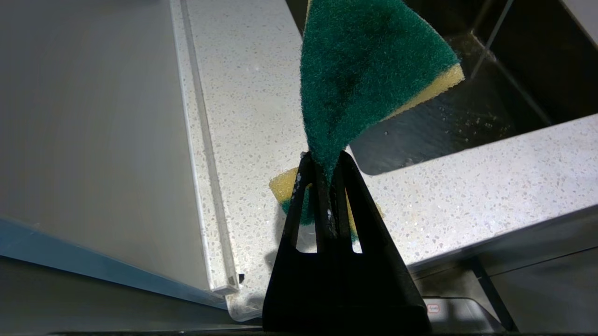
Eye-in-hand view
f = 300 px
Input: What distance separates pixel (404, 126) from the camera in inches? Digits only.
Output: 25.4
Input: How far is pixel (467, 300) from me, looking through this camera in inches? Digits only.
Output: 32.7
Input: distance from camera to pixel (491, 102) in inches? Digits only.
Output: 26.7
